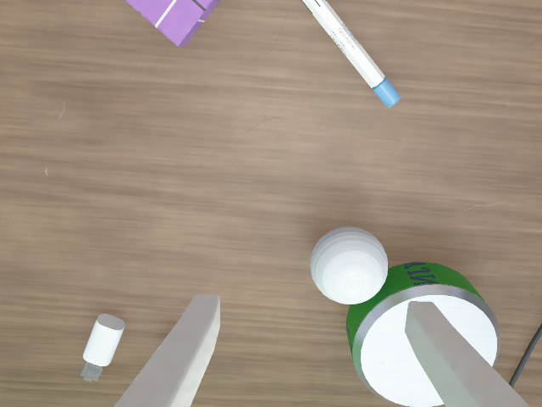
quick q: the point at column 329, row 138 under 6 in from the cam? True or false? False
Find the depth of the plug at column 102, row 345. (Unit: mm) I'd say 285 mm.
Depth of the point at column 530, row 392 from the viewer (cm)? Somewhere near 31 cm.
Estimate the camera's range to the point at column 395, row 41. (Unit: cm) It's about 23 cm away.
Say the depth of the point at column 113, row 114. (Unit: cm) I'd say 25 cm.
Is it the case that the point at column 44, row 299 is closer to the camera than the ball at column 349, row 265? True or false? False
